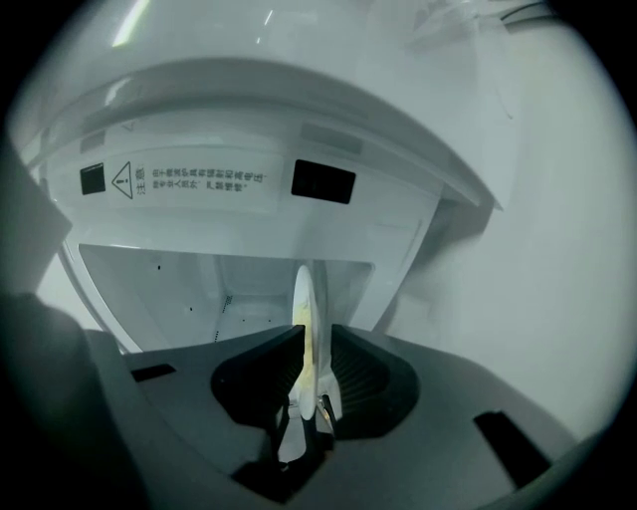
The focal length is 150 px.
Q1. Locate a warning label and estimate the distance from the camera (millimeters).
A1. [189, 180], 38 mm

Q2. Is the spot at [378, 231] in excess of 53 mm from the lens? Return a boolean.
A2. true

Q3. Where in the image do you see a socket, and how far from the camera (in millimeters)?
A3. not in view

Q4. How far is it from the spot at [196, 351] over to the spot at [453, 230]?
A4. about 148 mm

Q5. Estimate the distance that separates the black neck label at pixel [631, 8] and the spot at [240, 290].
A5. not in this picture

